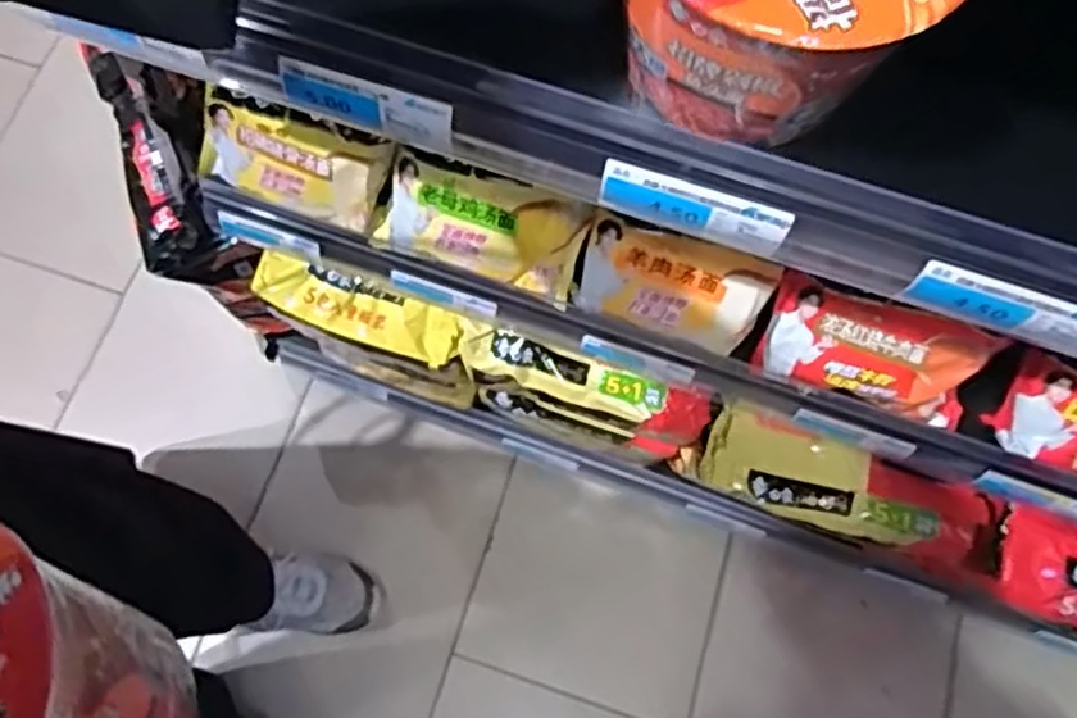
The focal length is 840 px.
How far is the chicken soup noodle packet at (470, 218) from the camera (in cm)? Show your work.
Edge pixels: (390, 192), (578, 256)
Real size ≈ 16.2 cm
Size in the image = √((578 − 390)² + (256 − 192)²) = 199 px
Depth = focal length × real size ÷ size in the image = 840 × 16.2 ÷ 199 = 68.4 cm
